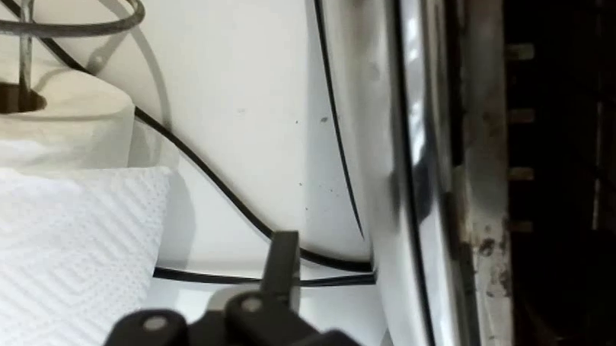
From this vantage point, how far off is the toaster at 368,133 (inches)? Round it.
around 6 inches

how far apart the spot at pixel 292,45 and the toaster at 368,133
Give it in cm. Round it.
around 17 centimeters

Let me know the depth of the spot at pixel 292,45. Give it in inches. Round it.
around 12 inches

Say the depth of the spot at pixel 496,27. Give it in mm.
around 125 millimeters

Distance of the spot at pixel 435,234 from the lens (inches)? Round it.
around 6 inches

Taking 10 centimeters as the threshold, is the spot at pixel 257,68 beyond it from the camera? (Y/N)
Y

